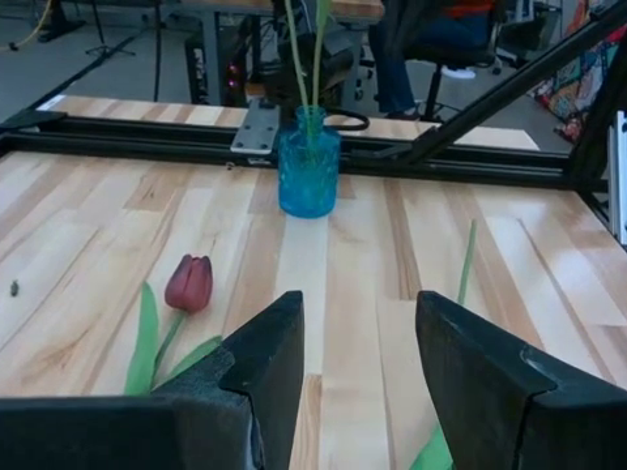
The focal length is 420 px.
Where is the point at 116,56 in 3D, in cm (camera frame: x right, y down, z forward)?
(-164.5, -149.2, 356.5)

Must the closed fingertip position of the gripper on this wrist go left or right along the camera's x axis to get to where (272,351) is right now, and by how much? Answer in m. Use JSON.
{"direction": "left", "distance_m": 0.019}

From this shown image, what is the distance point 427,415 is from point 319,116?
0.956 ft

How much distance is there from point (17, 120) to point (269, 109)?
0.330 metres

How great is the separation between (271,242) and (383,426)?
0.683 feet

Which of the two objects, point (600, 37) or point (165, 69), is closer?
point (600, 37)

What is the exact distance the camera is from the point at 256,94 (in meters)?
2.270

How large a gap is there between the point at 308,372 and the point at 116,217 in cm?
26.8

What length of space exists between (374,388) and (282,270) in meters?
0.139

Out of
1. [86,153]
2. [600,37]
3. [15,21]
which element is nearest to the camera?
[600,37]

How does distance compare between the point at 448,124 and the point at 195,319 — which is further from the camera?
the point at 448,124

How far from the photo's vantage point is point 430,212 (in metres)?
0.477

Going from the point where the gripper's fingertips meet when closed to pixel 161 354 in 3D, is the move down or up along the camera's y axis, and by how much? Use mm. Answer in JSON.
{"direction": "down", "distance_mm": 67}

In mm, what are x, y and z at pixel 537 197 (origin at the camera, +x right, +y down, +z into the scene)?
(277, -46, 516)

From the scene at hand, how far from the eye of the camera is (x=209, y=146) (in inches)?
21.17

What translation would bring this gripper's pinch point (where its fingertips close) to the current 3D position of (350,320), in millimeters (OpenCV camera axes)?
(18, 50, 237)

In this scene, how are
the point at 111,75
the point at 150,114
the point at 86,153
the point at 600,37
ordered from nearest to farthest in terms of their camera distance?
the point at 600,37, the point at 86,153, the point at 150,114, the point at 111,75

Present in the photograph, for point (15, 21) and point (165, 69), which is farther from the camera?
point (15, 21)

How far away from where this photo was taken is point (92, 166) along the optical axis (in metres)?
0.518

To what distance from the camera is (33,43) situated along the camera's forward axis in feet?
12.023

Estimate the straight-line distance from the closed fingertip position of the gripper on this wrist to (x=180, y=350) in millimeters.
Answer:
242

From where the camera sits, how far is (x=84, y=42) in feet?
12.460

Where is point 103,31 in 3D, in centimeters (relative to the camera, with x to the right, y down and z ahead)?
(-195.9, -189.9, 398.1)

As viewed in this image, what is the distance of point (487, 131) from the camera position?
663 mm

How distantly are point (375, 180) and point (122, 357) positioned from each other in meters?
0.346

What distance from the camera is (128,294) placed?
14.01 inches

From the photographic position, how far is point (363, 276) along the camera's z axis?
1.274 ft
